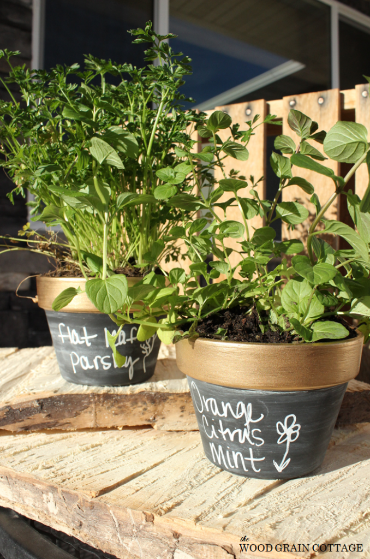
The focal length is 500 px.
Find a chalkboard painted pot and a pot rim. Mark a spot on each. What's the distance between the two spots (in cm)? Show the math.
Chalkboard painted pot: at (268, 401), depth ≈ 43.2 cm
Pot rim: at (271, 364), depth ≈ 41.7 cm
Difference across the image ≈ 3.5 cm
Depth difference = 43.2 − 41.7 = 1.5 cm
Distance = √(difference across the image² + depth difference²) = √(3.5² + 1.5²) = 3.8 cm
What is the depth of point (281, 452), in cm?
44.6
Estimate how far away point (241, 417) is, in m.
0.443
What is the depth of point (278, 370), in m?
0.417
